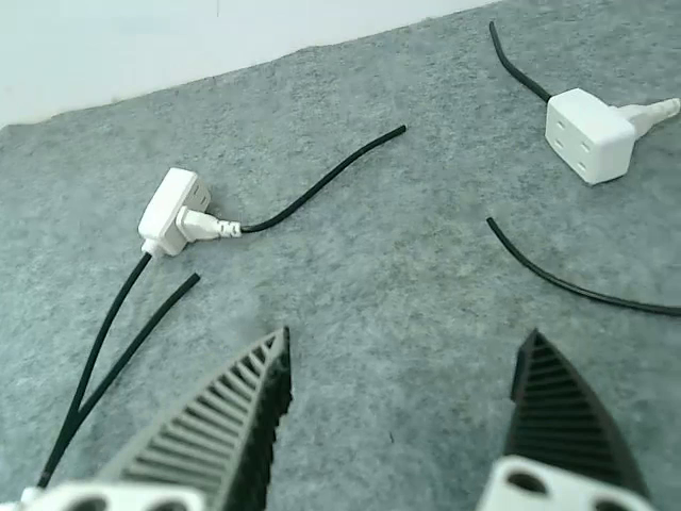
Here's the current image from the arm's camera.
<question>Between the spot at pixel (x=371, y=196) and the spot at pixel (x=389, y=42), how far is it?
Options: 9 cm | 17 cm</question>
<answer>17 cm</answer>
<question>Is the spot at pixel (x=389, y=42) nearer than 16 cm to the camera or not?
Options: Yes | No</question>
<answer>No</answer>
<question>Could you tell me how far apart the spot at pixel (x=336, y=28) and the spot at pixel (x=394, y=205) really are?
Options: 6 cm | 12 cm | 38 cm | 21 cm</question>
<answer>21 cm</answer>
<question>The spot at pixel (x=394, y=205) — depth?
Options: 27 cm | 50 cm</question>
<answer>27 cm</answer>
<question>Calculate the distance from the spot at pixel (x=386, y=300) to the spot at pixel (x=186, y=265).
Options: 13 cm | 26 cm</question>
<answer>13 cm</answer>
